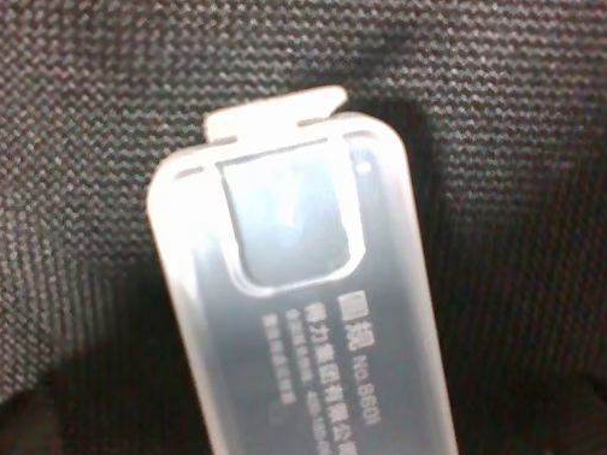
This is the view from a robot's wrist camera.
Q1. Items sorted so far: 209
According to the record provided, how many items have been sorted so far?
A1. A total of 209 items have been sorted so far.

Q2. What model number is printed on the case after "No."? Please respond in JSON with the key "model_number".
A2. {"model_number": "8601"}

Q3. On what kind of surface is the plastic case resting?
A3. The case is resting on a dark woven fabric surface.

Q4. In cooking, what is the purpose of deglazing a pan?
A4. Deglazing uses liquid to loosen the browned bits from the bottom of a pan so that their flavour may enrich a sauce.

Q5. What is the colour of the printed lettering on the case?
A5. The printed lettering on the case is white.

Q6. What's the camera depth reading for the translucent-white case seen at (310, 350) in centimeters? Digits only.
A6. 9.5

